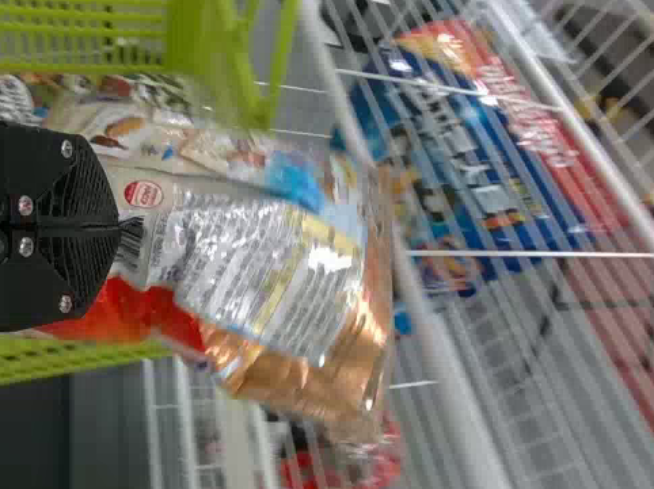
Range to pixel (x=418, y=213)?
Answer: 49.6 cm
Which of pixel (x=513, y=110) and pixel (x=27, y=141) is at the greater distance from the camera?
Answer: pixel (x=513, y=110)
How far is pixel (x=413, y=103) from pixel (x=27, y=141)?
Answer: 43.1 cm
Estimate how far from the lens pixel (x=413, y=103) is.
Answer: 51.3 cm
